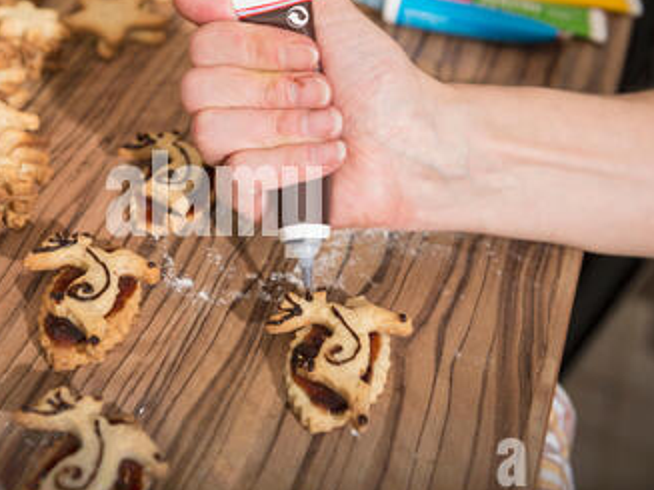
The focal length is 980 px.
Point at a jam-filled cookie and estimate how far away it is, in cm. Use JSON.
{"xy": [91, 457], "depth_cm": 39.2}
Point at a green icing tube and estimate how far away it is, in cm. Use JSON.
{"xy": [551, 15], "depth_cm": 60.1}
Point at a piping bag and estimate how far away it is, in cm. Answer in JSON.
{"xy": [297, 197], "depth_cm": 43.9}
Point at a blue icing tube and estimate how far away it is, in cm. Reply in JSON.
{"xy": [457, 19], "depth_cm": 58.5}
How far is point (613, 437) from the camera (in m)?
0.836
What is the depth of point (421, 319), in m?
0.449
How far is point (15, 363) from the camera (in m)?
0.426
